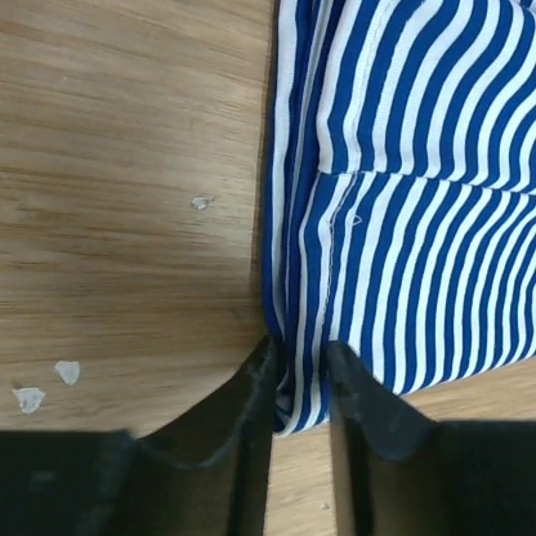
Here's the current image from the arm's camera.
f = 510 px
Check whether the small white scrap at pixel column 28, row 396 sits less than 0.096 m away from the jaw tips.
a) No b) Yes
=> b)
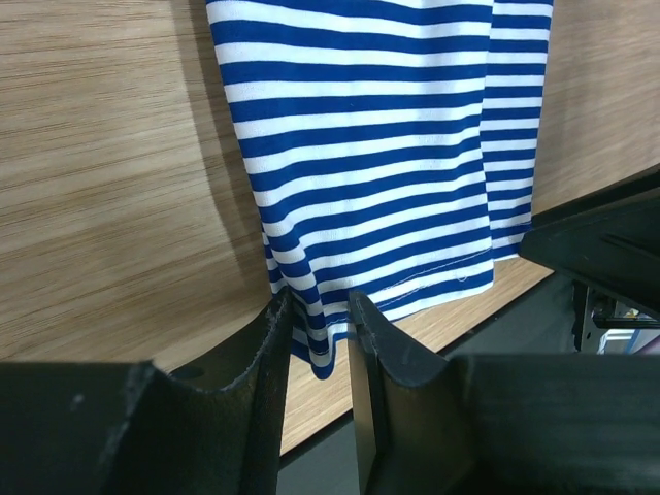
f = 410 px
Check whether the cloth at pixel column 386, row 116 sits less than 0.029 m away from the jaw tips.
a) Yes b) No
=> b)
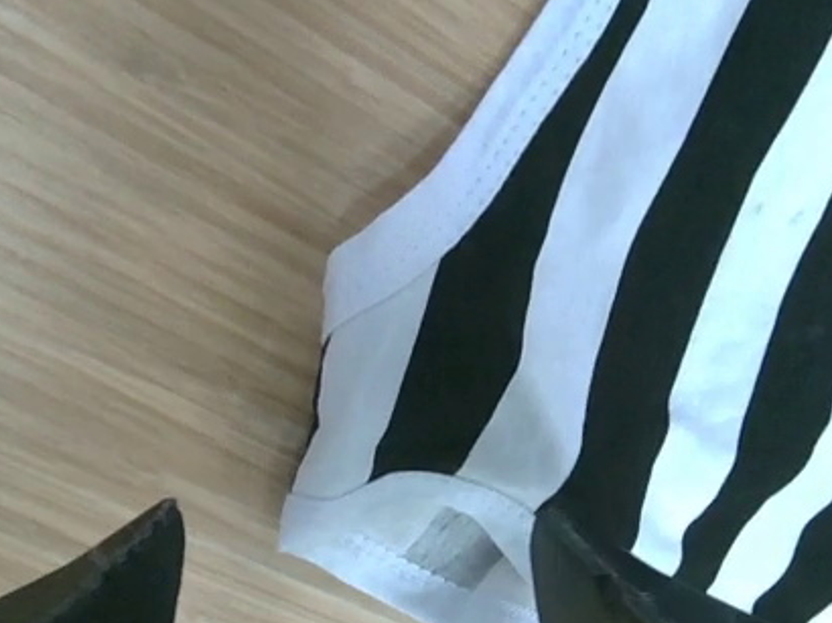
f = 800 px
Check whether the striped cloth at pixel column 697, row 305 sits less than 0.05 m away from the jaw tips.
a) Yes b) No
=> b)
